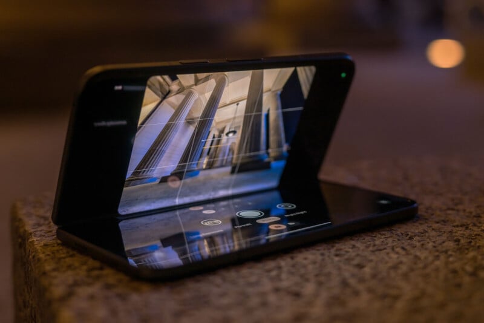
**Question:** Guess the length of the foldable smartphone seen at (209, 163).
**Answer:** 0.162 metres

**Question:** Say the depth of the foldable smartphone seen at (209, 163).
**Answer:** 0.400 metres

